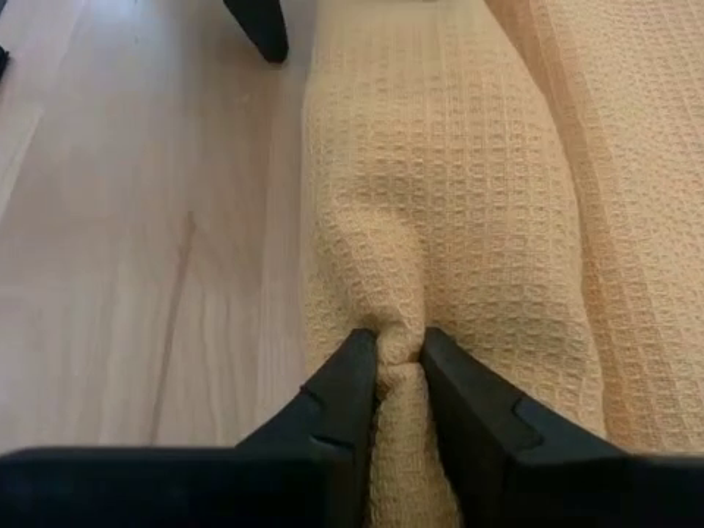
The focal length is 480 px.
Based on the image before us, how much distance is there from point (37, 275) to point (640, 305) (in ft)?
0.505

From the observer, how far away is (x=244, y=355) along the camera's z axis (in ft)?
0.351

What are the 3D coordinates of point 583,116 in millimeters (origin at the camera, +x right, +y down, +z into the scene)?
(62, -39, 126)

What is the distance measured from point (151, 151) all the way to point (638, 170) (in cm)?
13.5

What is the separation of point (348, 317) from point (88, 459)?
0.223 feet

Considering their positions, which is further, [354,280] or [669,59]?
[669,59]

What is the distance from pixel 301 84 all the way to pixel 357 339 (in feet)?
0.288

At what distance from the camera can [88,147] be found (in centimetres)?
14.6

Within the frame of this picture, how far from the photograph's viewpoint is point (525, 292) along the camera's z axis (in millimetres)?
94

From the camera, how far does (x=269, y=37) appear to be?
147 mm

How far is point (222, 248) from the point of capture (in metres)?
0.122

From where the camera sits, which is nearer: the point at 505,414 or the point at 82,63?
the point at 505,414

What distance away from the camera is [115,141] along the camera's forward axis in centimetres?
14.6

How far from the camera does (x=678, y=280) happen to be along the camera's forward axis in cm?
10.9

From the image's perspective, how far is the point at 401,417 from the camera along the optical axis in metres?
0.086

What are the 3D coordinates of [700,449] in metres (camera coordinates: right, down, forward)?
(0.071, 0.038, 0.095)

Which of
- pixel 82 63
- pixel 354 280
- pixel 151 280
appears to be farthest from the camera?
pixel 82 63

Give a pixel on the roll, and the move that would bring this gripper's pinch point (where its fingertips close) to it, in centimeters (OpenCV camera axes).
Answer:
(426, 176), offset (0.5, -3.8, -0.5)
